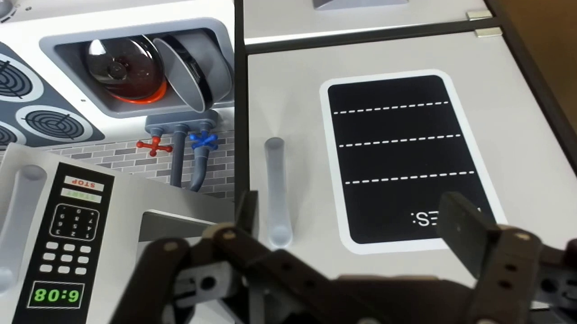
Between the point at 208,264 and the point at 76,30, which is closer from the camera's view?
the point at 208,264

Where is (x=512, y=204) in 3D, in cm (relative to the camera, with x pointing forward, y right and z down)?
(27.1, 18.4, 3.4)

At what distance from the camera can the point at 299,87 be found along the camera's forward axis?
0.341 meters

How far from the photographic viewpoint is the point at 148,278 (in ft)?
0.304

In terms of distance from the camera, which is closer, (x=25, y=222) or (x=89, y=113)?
(x=25, y=222)

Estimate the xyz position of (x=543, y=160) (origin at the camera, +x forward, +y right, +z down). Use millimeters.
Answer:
(285, 220, -3)

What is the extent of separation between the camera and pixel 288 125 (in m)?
0.322

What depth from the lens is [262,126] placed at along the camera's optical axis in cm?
32.5

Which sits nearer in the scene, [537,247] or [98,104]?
[537,247]

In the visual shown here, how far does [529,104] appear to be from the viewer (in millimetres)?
310

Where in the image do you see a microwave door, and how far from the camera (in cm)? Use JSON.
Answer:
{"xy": [122, 189], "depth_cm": 32.5}

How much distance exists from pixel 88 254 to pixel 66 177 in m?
0.071

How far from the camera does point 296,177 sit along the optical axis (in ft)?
0.976

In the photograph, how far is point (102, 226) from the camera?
0.300 m

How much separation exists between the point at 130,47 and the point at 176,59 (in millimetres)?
72

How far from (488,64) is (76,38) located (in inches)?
19.35

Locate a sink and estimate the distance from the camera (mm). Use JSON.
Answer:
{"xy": [50, 45], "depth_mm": 440}

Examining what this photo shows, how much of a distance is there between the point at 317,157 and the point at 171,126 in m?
0.356

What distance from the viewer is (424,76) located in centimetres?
33.4
